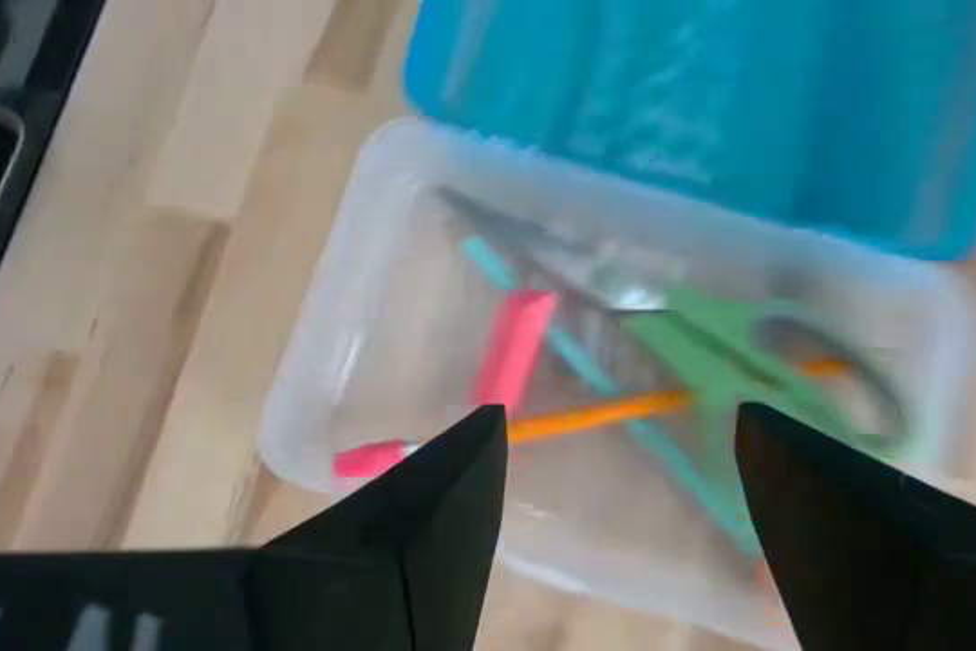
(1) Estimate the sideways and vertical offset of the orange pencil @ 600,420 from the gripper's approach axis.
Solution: Left 1 mm, down 52 mm
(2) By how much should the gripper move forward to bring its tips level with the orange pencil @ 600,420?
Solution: 93 mm
